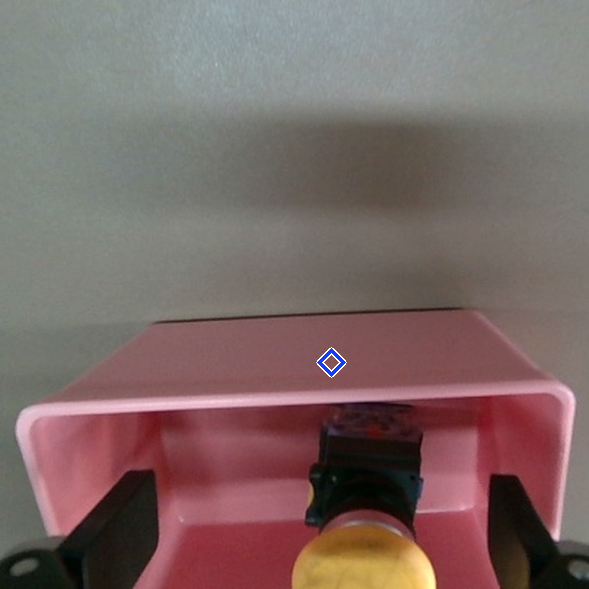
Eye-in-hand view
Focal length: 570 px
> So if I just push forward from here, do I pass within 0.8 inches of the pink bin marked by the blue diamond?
no
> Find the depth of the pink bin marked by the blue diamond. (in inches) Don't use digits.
six inches
